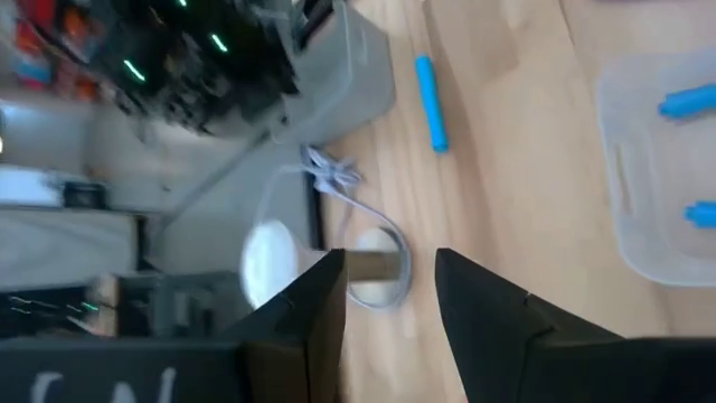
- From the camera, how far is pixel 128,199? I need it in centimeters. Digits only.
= 426.2
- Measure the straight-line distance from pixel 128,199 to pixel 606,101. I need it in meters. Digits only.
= 4.955
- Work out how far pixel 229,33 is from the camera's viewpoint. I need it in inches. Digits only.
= 14.8
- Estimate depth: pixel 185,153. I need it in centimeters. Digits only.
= 412.5
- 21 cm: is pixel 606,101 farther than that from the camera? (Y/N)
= Y
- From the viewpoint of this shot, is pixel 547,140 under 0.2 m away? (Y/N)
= N
